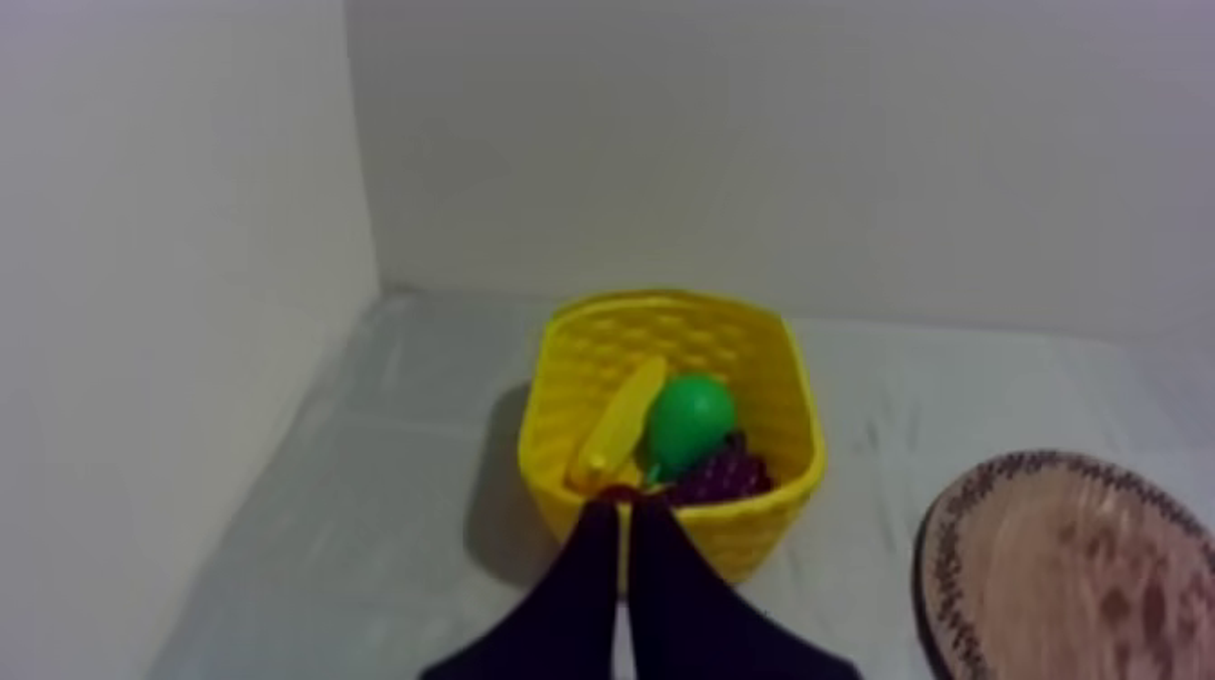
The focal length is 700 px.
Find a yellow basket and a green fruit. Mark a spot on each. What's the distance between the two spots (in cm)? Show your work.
Yellow basket: pixel (724, 339), depth ≈ 55.8 cm
Green fruit: pixel (693, 418), depth ≈ 50.8 cm
Gap across the image ≈ 6.6 cm
Depth gap = 55.8 − 50.8 = 5.0 cm
Distance = √(gap across the image² + depth gap²) = √(6.6² + 5.0²) = 8.3 cm
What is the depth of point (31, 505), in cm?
28.3
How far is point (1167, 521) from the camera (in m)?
0.449
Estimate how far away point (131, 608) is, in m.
0.359
